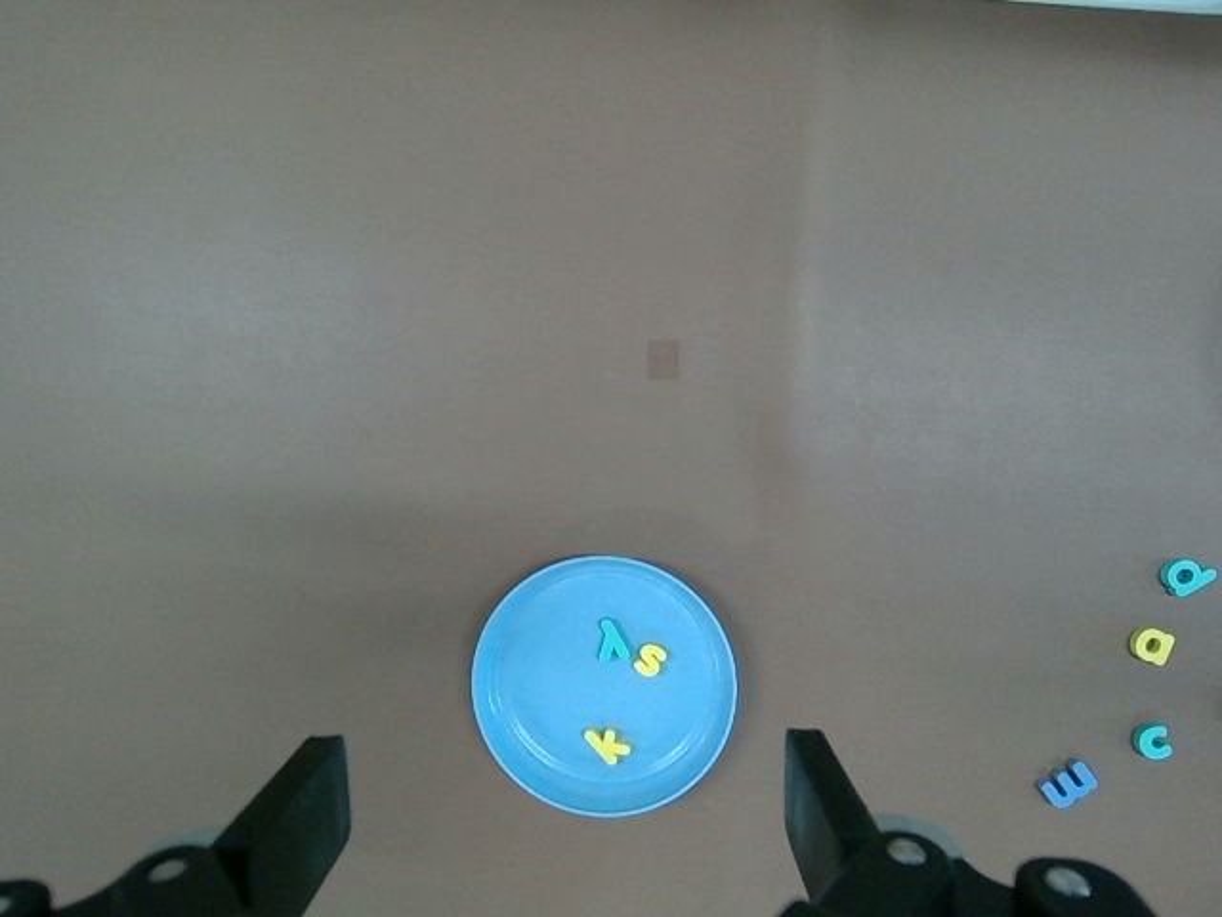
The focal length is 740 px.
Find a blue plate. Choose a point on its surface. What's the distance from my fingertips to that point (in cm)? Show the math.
Where the fingertips would meet: pixel (570, 746), depth ~ 16.4 cm
Blue plate: pixel (539, 669), depth ~ 56.8 cm
Ahead = object depth - fingertip depth = 56.8 - 16.4 = 40.4 cm
Right of the fingertips ~ -4.9 cm
Down from the fingertips ~ 9.3 cm
Straight-line distance = sqrt(ahead**2 + right**2 + down**2) = sqrt(40.4**2 + (-4.9)**2 + 9.3**2) = 41.7 cm
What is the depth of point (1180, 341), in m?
0.532
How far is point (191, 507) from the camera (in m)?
0.584
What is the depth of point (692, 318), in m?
0.552
